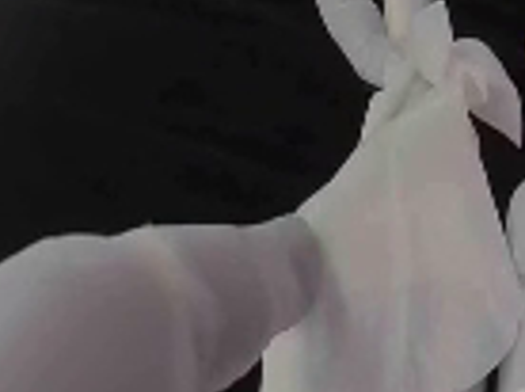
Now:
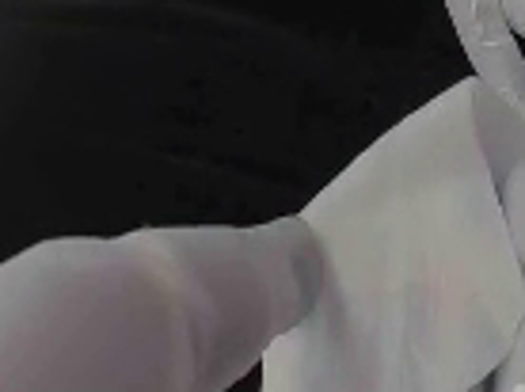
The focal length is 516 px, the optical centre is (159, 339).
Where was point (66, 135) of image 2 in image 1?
[77, 112]
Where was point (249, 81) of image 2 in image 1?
[256, 67]
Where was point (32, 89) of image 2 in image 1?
[46, 65]
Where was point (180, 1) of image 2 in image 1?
out of view
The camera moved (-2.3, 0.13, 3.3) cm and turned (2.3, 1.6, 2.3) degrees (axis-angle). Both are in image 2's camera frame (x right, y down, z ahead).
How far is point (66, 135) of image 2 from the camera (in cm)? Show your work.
In image 1: (77, 112)
Lens distortion: too large to triangulate
Depth by eye ≈ 92.9 cm
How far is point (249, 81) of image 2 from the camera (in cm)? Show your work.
In image 1: (256, 67)
Lens distortion: too large to triangulate
Depth by eye ≈ 89.7 cm
